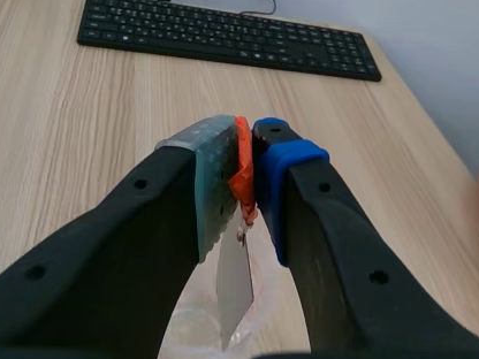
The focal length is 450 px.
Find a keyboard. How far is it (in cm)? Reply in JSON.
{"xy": [225, 35], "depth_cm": 62.7}
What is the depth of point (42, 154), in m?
0.403
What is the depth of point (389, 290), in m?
0.064
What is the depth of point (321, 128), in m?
0.549
